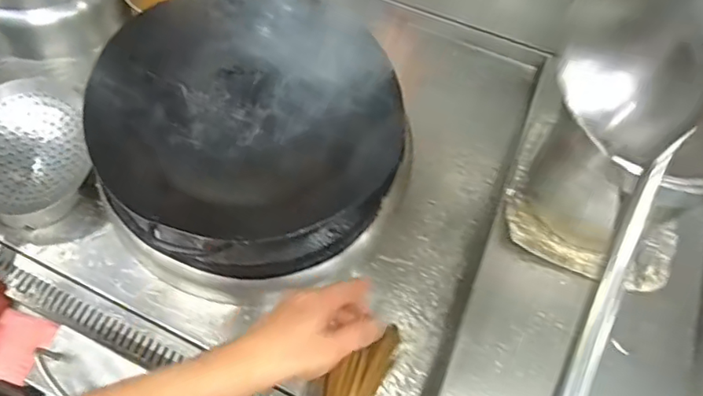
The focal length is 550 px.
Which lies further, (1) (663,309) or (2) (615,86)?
(1) (663,309)

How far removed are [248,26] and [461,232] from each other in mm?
477

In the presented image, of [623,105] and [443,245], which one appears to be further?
[443,245]

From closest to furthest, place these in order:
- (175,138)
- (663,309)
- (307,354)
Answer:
1. (307,354)
2. (175,138)
3. (663,309)

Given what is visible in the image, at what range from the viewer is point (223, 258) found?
0.721 metres

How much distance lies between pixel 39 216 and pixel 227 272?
347 millimetres

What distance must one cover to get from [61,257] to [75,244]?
0.029 meters

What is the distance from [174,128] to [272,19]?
23.9 cm

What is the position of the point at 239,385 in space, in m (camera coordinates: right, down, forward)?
(-0.088, 0.143, 0.413)

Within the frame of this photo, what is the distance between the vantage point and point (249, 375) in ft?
1.373

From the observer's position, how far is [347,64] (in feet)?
2.733

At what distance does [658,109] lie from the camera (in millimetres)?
472

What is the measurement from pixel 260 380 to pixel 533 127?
2.384ft

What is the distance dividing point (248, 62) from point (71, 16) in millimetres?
426

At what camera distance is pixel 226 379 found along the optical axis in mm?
412

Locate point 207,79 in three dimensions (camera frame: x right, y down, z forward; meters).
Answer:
(-0.236, -0.190, 0.857)

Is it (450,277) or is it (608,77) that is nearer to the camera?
(608,77)

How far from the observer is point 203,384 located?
1.331ft

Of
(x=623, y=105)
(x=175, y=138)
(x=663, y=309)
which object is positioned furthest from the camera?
(x=663, y=309)

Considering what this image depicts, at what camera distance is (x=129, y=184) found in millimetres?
677

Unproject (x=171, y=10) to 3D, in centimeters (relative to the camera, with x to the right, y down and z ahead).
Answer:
(-28.2, -29.1, 81.5)

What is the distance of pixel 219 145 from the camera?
819 mm

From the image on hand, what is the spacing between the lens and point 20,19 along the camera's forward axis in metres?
0.949
